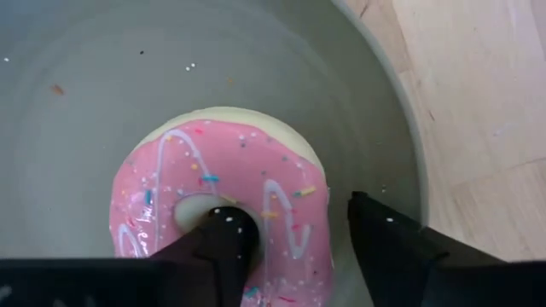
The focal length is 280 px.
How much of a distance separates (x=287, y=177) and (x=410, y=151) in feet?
0.193

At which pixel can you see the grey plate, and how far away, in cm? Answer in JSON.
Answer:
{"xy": [78, 95], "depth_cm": 11.8}

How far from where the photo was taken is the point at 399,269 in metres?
0.069

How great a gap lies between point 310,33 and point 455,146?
0.074 metres

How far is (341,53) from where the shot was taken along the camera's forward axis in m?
0.110

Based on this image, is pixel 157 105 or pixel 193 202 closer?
pixel 193 202

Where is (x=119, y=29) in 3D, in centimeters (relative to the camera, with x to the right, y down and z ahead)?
(-6.6, -5.3, 11.5)

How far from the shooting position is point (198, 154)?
0.268 feet

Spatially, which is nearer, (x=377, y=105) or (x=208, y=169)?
(x=208, y=169)

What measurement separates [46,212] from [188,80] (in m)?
0.090

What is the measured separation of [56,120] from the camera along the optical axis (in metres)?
0.120

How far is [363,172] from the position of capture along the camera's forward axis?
0.110 m

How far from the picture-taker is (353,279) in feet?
0.363

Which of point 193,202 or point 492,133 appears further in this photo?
point 492,133

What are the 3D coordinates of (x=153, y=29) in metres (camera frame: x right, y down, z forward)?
(-0.051, -0.052, 0.114)

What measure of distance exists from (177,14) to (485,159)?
13.9 centimetres

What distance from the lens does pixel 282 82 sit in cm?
10.8

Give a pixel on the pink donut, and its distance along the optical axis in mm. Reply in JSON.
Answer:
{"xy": [223, 205], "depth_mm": 84}

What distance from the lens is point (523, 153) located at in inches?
4.26
